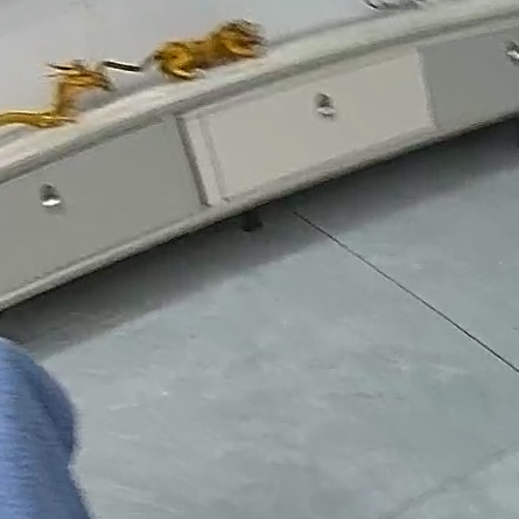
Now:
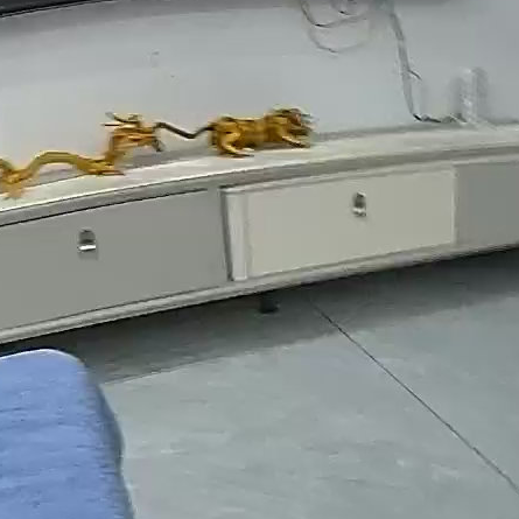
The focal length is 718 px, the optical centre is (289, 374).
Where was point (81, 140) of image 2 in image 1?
[27, 96]
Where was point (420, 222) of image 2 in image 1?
[392, 111]
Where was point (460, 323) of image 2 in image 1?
[450, 209]
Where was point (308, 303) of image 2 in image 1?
[293, 214]
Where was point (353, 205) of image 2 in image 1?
[319, 107]
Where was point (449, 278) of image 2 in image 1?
[435, 164]
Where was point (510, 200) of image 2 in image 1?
[482, 74]
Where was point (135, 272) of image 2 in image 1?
[106, 217]
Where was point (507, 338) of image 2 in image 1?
[502, 218]
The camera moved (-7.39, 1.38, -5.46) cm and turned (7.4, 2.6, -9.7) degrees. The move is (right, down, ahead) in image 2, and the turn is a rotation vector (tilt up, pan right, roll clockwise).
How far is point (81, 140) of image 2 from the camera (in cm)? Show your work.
Same point in image 1: (27, 96)
Lens distortion: too large to triangulate
Depth by eye ≈ 163.7 cm
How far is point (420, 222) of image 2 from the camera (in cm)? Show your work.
Same point in image 1: (392, 111)
Lens distortion: too large to triangulate
Depth by eye ≈ 176.3 cm
